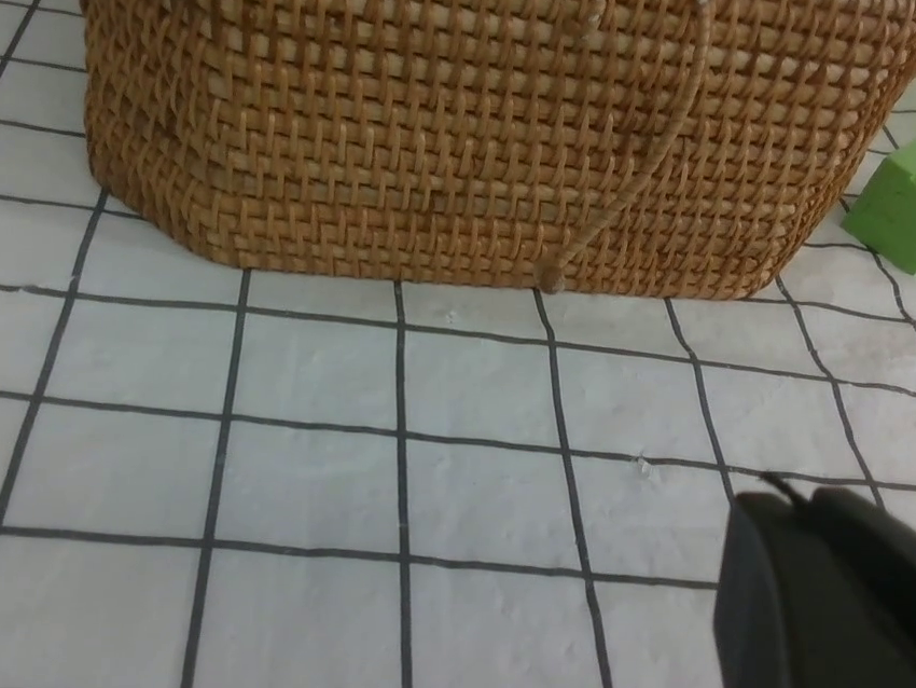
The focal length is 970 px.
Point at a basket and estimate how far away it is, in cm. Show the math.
Position in the image: (477, 110)
Edge pixels: (85, 107), (891, 107)
Apparent size = 891 - 85 = 806 px
True size: about 25.2 cm
Depth = focal length * true size / apparent size = 970 * 25.2 / 806 = 30.3 cm
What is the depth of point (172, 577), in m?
0.231
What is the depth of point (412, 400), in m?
0.286
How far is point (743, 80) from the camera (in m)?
0.284
